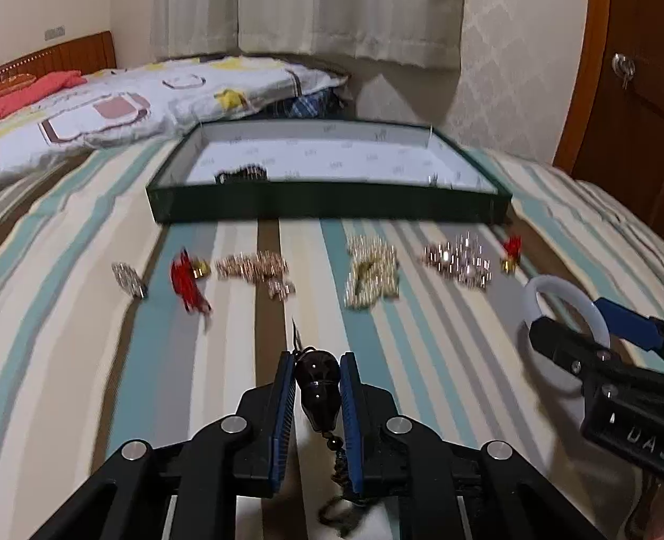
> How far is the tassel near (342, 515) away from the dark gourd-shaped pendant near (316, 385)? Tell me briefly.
Best guess: 0.058 meters.
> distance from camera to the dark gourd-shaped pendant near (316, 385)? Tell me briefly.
Maybe 0.107 meters.
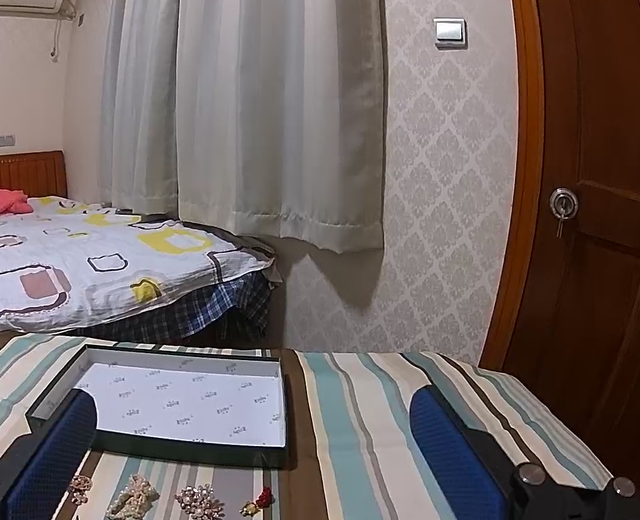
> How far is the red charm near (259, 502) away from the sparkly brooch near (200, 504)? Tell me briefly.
Best guess: 0.061 meters.
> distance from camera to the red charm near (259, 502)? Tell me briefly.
Maybe 0.340 meters.
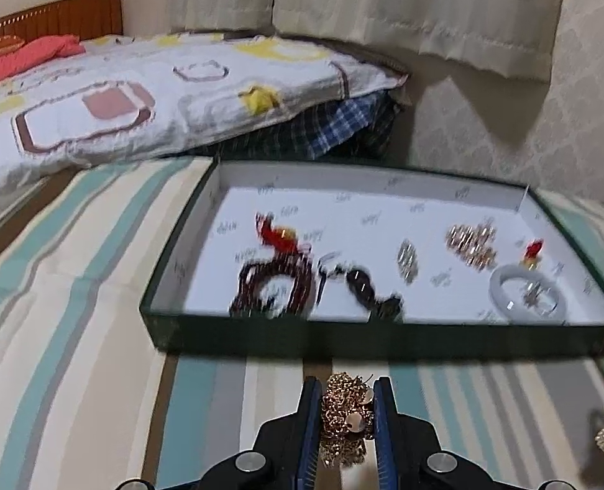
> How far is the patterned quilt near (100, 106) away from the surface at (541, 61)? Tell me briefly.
Best guess: 0.898 meters.
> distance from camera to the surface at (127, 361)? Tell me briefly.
Maybe 0.206 meters.
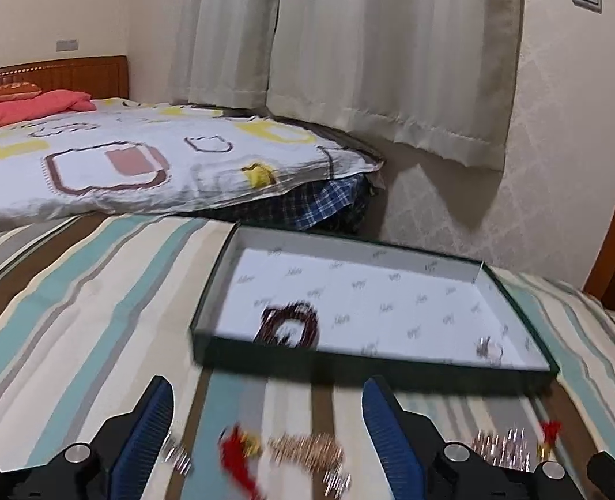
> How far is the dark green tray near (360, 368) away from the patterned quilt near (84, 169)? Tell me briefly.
Best guess: 0.630 meters.
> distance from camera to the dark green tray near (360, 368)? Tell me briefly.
Maybe 0.244 meters.
